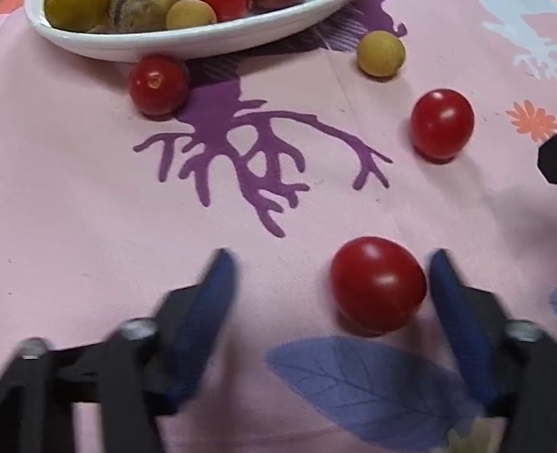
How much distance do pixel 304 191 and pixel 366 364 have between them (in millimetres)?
72

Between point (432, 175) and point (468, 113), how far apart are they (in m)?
0.032

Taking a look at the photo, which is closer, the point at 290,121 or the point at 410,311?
the point at 410,311

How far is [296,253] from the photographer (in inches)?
5.58

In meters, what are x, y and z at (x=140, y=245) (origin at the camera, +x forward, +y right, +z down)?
(0.142, -0.053, 0.009)

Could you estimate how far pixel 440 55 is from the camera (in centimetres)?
20.3

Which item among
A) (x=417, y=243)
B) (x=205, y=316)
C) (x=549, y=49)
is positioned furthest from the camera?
(x=549, y=49)

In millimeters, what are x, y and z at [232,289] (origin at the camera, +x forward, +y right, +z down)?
(118, -15, 20)

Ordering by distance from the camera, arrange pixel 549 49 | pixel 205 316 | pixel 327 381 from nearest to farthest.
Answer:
1. pixel 205 316
2. pixel 327 381
3. pixel 549 49

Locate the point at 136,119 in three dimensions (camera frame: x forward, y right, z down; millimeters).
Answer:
(174, -71, -49)

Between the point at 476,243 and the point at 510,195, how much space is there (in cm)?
3.4

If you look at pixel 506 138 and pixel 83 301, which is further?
pixel 506 138

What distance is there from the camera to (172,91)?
16.5 centimetres

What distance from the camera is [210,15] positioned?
6.83 inches

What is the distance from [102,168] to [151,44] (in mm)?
60

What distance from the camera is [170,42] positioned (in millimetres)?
154

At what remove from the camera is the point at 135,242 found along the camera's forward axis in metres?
0.143

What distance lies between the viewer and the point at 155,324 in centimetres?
8.7

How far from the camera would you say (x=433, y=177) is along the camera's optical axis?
157 millimetres

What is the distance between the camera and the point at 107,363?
74 millimetres

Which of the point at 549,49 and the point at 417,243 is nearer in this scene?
the point at 417,243

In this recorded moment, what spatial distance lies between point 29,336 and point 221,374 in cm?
7.6

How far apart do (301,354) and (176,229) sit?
0.214ft
